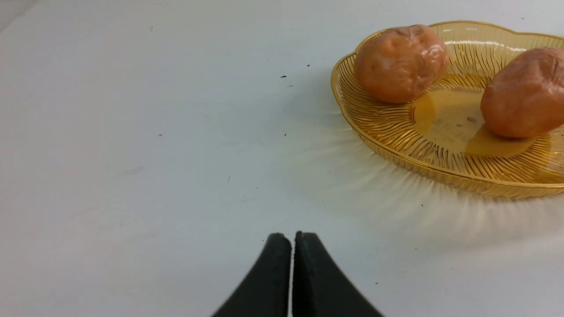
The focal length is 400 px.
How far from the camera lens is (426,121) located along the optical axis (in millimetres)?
358

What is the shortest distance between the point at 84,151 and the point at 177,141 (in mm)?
81

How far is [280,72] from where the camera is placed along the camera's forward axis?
17.48 inches

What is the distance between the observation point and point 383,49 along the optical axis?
342mm

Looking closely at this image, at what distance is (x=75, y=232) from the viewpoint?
285 mm

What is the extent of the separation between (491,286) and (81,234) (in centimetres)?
27.4

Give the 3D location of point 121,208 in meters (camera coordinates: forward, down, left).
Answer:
(0.300, 0.034, 0.122)

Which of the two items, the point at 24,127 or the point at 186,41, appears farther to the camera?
the point at 186,41

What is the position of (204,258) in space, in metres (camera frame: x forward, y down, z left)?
(0.264, 0.063, 0.053)

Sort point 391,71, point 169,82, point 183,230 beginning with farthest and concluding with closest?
point 169,82 → point 391,71 → point 183,230

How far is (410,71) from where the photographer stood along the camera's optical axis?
34.2 cm

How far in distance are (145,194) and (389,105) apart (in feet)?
0.760

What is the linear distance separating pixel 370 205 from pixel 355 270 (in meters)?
0.057

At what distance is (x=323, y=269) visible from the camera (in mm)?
93

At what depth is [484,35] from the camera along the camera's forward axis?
0.403m

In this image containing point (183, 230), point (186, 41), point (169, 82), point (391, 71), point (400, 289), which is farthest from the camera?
point (186, 41)

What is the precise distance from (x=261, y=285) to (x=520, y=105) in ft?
0.942

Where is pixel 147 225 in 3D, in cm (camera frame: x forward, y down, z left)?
(28.7, 4.5, 9.8)

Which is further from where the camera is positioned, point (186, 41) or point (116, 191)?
point (186, 41)

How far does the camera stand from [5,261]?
268mm

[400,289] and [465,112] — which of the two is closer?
[400,289]

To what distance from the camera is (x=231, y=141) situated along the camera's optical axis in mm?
356

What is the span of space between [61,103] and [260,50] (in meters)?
0.228
